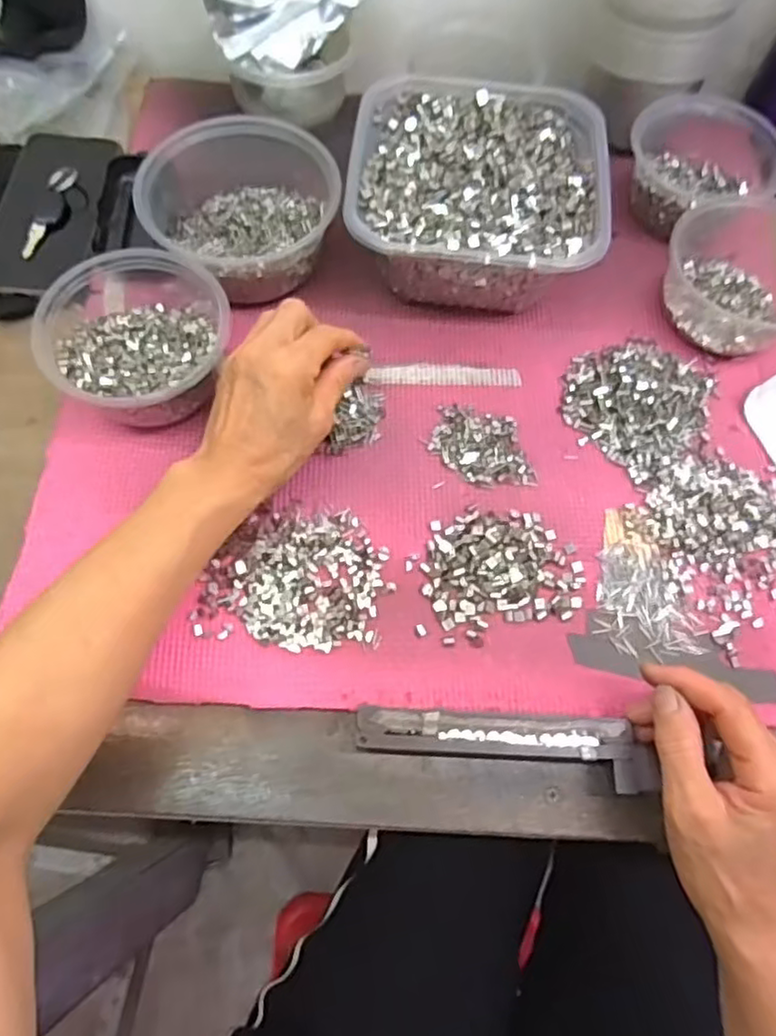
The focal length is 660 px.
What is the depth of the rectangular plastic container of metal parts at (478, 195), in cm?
48.2
